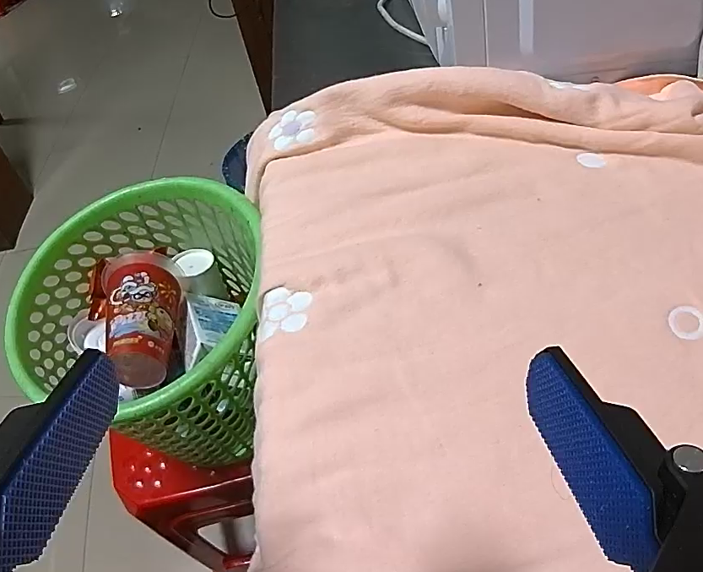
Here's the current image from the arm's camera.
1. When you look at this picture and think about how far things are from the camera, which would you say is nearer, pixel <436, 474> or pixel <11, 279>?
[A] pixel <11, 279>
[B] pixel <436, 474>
[B] pixel <436, 474>
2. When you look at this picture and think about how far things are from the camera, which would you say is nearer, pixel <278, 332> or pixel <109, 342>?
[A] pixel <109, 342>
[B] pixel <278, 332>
[B] pixel <278, 332>
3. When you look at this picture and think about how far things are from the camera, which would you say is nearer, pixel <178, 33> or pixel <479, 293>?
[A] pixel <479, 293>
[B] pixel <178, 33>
[A] pixel <479, 293>
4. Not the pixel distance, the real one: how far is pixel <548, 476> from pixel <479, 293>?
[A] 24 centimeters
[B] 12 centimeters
[B] 12 centimeters
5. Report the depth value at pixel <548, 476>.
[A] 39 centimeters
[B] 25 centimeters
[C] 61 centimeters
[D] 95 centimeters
[B] 25 centimeters
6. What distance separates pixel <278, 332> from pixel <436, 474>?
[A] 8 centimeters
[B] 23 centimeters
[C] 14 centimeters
[C] 14 centimeters
